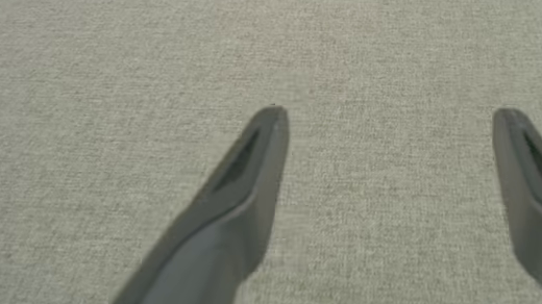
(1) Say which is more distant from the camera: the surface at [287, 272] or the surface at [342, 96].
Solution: The surface at [342, 96]
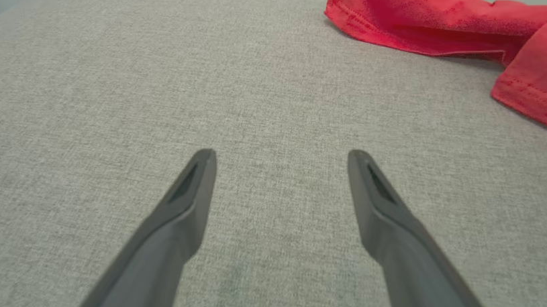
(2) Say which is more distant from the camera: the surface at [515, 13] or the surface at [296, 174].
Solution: The surface at [515, 13]
